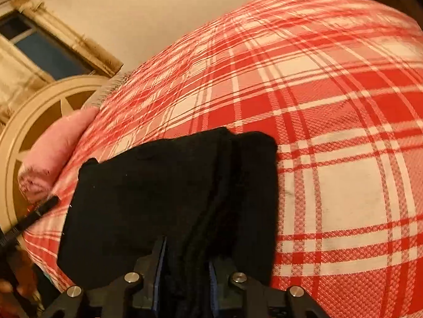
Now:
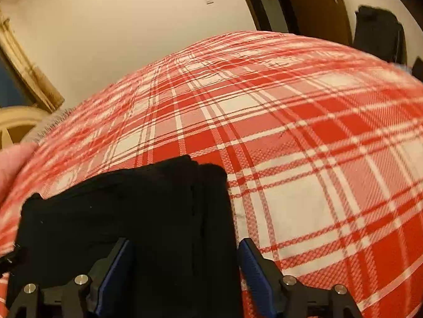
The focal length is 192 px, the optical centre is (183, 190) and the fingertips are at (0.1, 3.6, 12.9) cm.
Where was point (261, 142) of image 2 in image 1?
[320, 111]
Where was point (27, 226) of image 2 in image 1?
[82, 191]
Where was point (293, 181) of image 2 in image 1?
[351, 162]
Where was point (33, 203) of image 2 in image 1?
[88, 168]
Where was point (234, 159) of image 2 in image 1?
[290, 127]
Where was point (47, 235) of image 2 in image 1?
[99, 199]
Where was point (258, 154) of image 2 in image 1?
[316, 125]
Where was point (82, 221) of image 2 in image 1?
[130, 187]
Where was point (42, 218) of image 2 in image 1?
[94, 183]
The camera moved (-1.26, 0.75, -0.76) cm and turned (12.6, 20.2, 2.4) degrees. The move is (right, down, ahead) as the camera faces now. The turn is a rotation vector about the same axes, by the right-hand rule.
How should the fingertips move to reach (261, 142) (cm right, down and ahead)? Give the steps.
In image 1: (320, 111)
Lens distortion: too large to triangulate
Depth ≈ 15.5 cm
Right of the camera ≈ 6.9 cm
Down from the camera ≈ -4.3 cm
Offset = (right, down, depth) − fingertips = (6.9, -4.3, 15.5) − (0.1, 3.6, 12.9) = (6.8, -7.9, 2.6) cm
Is that point where the fingertips would close? no
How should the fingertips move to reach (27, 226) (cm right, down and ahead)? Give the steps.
In image 1: (82, 191)
Lens distortion: too large to triangulate
Depth ≈ 17.9 cm
Right of the camera ≈ -19.5 cm
Down from the camera ≈ 4.5 cm
Offset = (right, down, depth) − fingertips = (-19.5, 4.5, 17.9) − (0.1, 3.6, 12.9) = (-19.6, 0.9, 5.0) cm
Is that point where the fingertips would close? no
